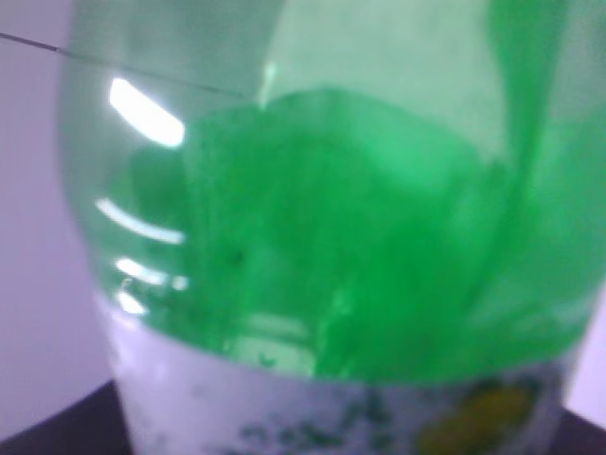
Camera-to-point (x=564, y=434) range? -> That's 0.066 meters.
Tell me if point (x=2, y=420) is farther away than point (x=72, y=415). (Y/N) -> Y
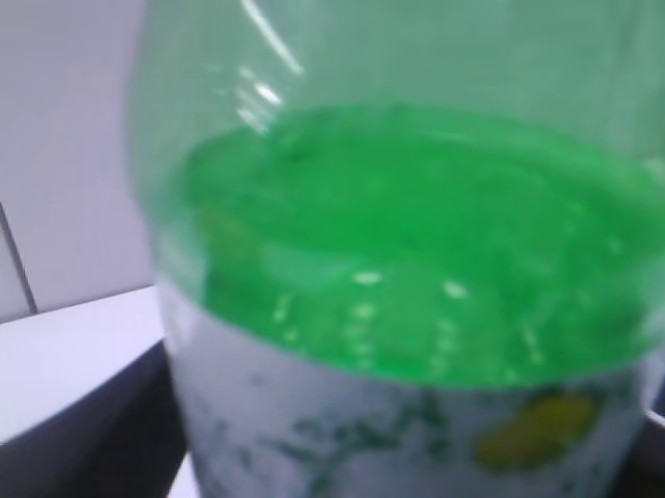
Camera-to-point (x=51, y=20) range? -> That's 0.215 meters.
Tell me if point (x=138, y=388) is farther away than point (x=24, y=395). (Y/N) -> N
